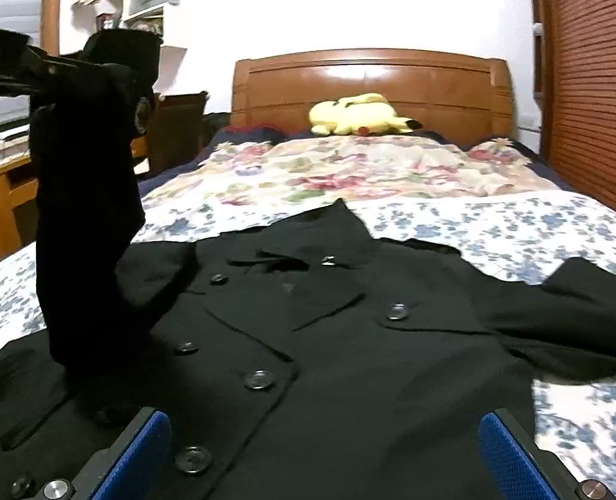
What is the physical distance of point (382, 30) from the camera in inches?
69.70

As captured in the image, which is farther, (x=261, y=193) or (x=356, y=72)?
(x=356, y=72)

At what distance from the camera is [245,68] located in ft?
6.19

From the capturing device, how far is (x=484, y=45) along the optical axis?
5.505 ft

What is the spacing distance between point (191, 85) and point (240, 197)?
1.66m

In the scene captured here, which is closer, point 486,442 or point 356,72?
point 486,442

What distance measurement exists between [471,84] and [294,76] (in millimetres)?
905

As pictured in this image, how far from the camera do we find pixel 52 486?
0.06 metres

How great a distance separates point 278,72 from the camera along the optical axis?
1843 millimetres

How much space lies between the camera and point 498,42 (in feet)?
5.42

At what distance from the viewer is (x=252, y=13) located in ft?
5.97

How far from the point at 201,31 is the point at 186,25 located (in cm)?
11.4

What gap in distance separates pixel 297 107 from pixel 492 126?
100.7 centimetres

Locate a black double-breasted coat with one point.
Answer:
(328, 377)

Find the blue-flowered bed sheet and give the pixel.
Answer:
[597,255]

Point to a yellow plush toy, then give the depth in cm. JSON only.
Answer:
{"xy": [358, 114], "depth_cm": 145.5}

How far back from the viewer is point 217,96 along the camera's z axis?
1.97 metres

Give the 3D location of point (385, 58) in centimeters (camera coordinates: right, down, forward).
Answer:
(38.1, -101.6, 174.6)

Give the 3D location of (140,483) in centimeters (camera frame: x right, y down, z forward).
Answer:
(-4.4, 5.7, 7.5)

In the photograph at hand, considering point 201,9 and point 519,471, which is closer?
point 519,471
